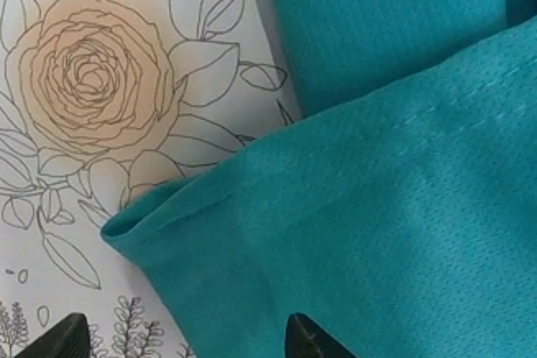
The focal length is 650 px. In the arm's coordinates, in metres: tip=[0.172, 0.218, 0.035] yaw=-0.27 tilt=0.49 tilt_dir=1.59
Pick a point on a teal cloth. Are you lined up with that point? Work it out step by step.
Teal cloth: pixel (488, 206)
Spot straight below the gripper: (194, 299)
Gap right in the image ~ 0.060 m
Gap up in the image ~ 0.033 m
Image right, in the arm's axes = (cos(yaw), sin(yaw)) = (cos(-0.27), sin(-0.27)) = (0.964, -0.267)
Image up, in the arm's axes = (-sin(yaw), cos(yaw)) = (0.267, 0.964)
Move = gap right * image right + gap up * image up = 0.060 * (0.964, -0.267) + 0.033 * (0.267, 0.964) = (0.067, 0.016) m
Target = tip + move = (0.172, 0.218) + (0.067, 0.016) = (0.239, 0.234) m
Length of the move = sqrt(0.067**2 + 0.016**2) = 0.069 m
Lined up (within 0.02 m)? 0.069 >= 0.02, so no
